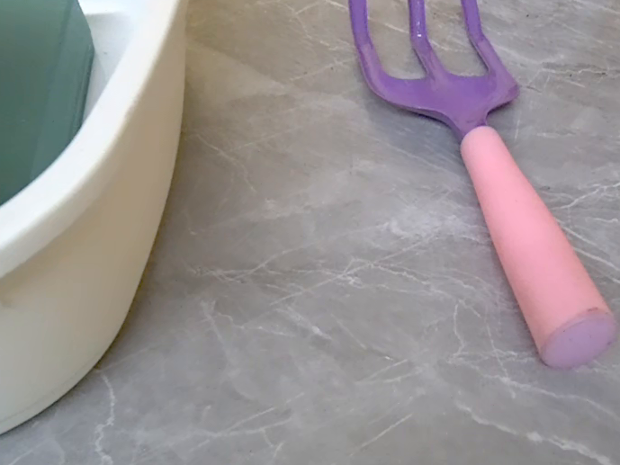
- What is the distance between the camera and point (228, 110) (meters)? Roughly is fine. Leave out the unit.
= 0.29
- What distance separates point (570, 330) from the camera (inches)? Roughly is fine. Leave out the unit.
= 7
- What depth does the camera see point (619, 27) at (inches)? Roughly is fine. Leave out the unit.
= 13
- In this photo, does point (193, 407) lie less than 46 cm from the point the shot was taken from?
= Yes
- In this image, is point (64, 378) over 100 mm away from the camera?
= Yes
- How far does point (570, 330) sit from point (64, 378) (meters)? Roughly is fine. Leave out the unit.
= 0.15
